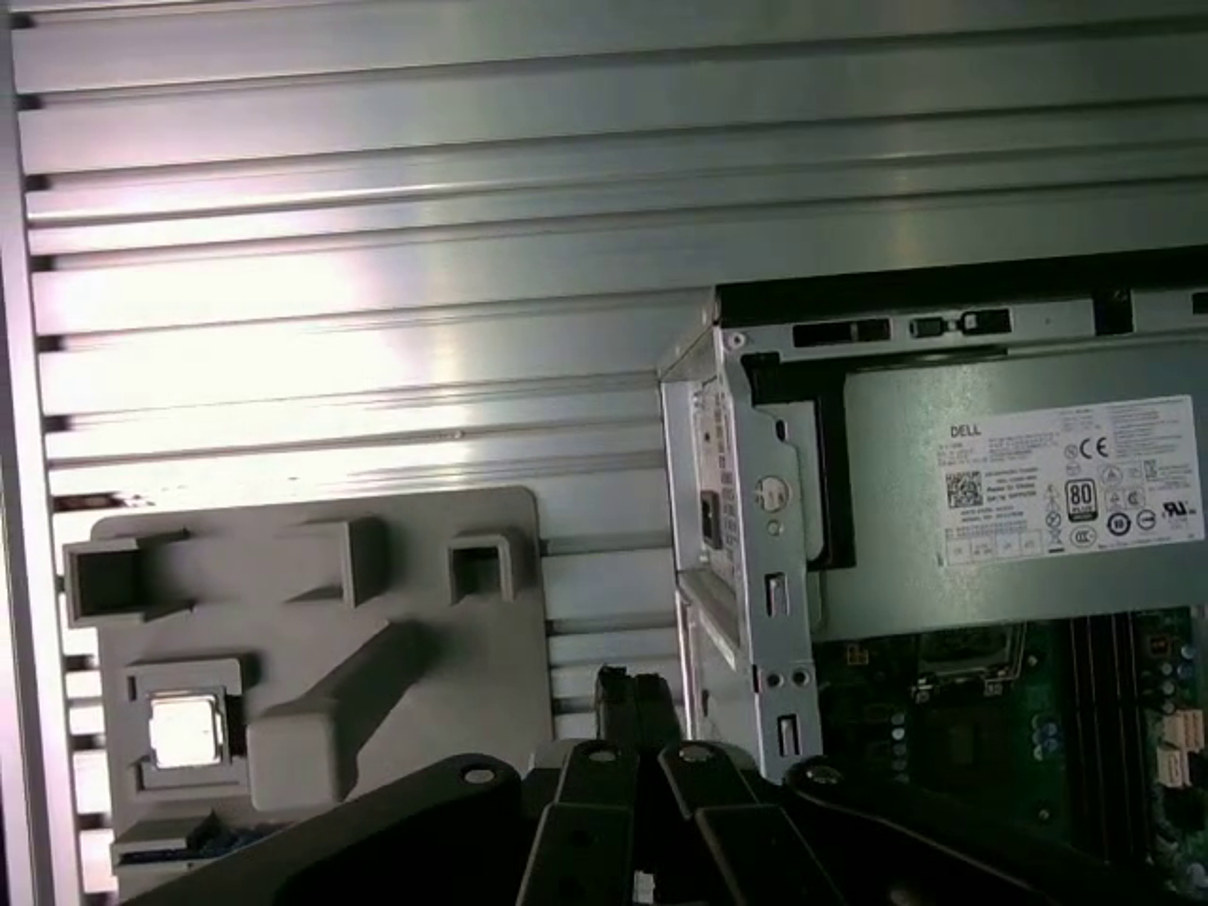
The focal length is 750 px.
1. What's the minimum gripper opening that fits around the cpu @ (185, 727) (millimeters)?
34 millimeters
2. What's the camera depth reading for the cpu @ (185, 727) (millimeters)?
350 millimeters
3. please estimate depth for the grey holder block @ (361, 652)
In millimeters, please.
309 millimeters
